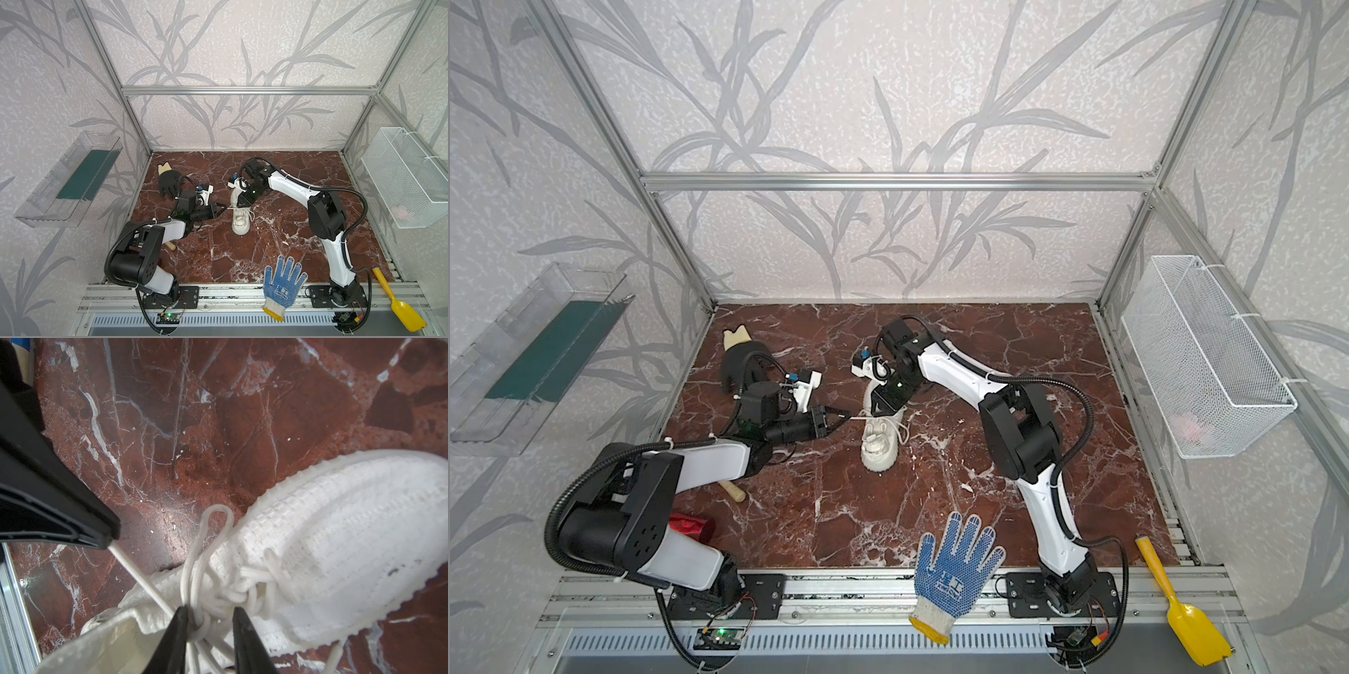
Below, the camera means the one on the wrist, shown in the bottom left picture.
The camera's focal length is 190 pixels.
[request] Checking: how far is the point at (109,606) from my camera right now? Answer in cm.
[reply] About 20 cm from the camera.
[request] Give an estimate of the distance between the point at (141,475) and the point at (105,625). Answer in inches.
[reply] About 5 in.
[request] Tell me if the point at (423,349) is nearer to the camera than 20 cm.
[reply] Yes.
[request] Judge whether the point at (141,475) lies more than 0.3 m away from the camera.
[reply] No.
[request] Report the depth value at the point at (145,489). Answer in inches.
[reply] The camera is 7 in from the point at (145,489).
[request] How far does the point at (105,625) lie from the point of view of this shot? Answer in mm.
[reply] I'd estimate 99 mm.
